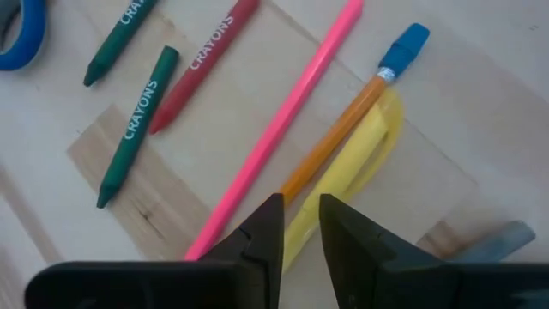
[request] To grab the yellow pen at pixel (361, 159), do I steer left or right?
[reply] Right.
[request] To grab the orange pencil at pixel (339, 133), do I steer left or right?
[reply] Right.
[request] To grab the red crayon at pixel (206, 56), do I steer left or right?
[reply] Left.
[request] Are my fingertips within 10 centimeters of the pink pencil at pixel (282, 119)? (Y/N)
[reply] Y.
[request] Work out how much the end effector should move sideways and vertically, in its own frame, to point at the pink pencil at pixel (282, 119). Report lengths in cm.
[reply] Left 0.7 centimeters, up 2.6 centimeters.
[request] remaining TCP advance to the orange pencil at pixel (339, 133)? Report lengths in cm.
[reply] 2.4 centimeters.
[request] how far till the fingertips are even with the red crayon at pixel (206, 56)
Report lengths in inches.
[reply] 2.0 inches.
